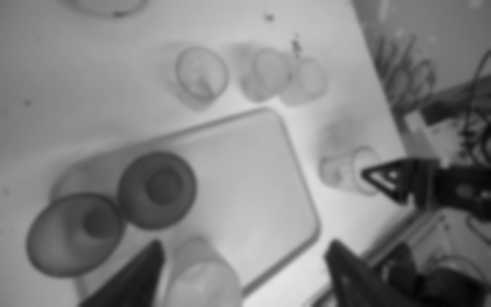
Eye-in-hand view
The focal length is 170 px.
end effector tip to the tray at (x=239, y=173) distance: 22.7cm.
